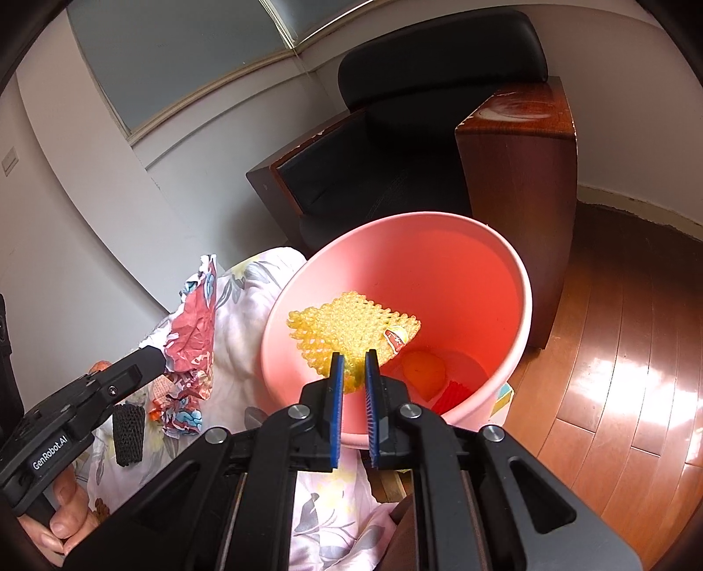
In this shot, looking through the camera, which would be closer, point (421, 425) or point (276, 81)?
point (421, 425)

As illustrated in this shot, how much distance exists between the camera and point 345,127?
32.66 inches

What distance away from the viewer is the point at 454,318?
1.066ft

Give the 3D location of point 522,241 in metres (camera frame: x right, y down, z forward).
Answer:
(0.283, -0.081, 0.384)

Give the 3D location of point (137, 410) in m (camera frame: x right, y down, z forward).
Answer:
(-0.324, 0.182, 0.278)

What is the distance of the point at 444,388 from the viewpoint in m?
0.356

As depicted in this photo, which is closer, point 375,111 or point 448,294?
point 448,294

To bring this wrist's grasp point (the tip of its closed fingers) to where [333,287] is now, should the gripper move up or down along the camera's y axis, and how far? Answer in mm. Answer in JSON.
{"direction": "up", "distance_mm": 39}

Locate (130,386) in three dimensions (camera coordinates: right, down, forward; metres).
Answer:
(-0.121, 0.053, 0.103)

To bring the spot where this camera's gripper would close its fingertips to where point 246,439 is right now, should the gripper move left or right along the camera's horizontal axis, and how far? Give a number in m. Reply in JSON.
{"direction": "left", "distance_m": 0.034}

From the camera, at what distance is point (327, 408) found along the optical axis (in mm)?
81

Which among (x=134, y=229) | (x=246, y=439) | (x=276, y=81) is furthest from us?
(x=276, y=81)

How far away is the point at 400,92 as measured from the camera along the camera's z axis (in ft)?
2.526

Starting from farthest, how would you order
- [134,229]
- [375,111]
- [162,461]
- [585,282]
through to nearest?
1. [375,111]
2. [134,229]
3. [585,282]
4. [162,461]

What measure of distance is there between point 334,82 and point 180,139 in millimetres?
852

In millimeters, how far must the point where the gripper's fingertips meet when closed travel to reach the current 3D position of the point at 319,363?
18

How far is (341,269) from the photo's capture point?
303mm

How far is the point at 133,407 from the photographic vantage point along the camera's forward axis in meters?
0.277

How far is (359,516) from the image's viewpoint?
0.208 m

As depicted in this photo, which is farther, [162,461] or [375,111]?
[375,111]

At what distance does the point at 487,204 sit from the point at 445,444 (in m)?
0.410

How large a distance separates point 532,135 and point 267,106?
1.264 meters

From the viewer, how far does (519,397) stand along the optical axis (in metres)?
0.516

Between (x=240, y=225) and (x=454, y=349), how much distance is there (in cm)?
114.2

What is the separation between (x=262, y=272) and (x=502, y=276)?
0.317 metres

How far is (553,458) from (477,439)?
1.978 feet

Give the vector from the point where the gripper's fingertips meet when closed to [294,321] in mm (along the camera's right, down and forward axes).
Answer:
(-35, -18, 26)
